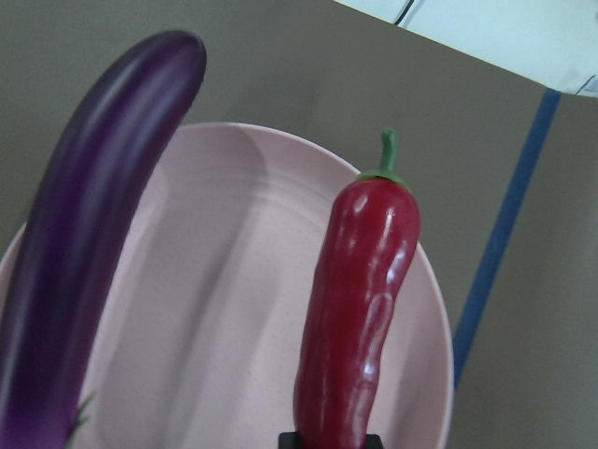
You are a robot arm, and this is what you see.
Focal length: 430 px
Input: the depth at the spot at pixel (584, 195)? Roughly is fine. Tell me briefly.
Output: Close to 25 cm.
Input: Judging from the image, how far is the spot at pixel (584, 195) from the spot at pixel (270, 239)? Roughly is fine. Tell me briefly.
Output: Close to 18 cm.
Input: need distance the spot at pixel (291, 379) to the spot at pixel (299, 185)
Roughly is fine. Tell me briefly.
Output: Around 10 cm.
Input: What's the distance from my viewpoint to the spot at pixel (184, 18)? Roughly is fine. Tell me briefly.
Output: Around 30 cm.
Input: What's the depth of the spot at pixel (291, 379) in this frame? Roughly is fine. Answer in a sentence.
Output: I'd estimate 22 cm.
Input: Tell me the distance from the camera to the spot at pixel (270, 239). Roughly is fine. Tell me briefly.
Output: Approximately 24 cm.
